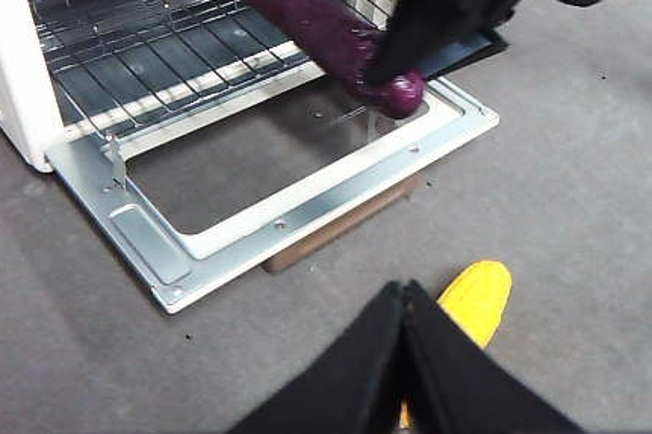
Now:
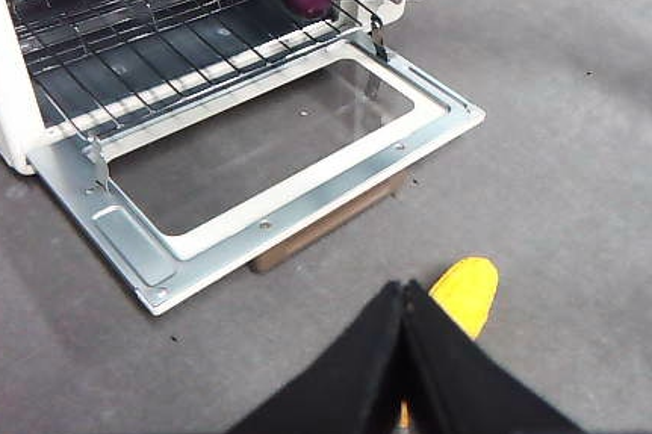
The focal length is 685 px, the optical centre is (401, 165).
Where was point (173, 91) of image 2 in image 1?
[190, 91]
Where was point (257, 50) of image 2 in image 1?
[273, 51]
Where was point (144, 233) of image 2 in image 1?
[160, 232]
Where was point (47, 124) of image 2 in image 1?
[66, 123]
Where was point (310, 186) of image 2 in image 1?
[325, 187]
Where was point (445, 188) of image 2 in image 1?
[458, 191]
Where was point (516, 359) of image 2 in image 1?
[528, 363]
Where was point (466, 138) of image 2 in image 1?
[480, 141]
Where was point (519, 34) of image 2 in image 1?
[534, 37]
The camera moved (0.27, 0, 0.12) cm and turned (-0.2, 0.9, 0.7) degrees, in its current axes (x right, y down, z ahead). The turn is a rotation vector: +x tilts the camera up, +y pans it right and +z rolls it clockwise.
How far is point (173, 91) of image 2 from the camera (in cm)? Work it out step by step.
Match in image 1: (190, 91)
Lens distortion: small
With the camera's turn undone = (190, 91) rotated by (0.2, -0.9, -0.7) degrees = (177, 91)
Parallax in x = 177 - 173 = 4 px, too small to triangulate
Depth by eye ~ 51.6 cm
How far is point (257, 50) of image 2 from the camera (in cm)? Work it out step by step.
Match in image 1: (273, 51)
Lens distortion: small
With the camera's turn undone = (273, 51) rotated by (0.2, -0.9, -0.7) degrees = (260, 50)
Parallax in x = 260 - 257 = 3 px, too small to triangulate
Depth by eye ~ 56.0 cm
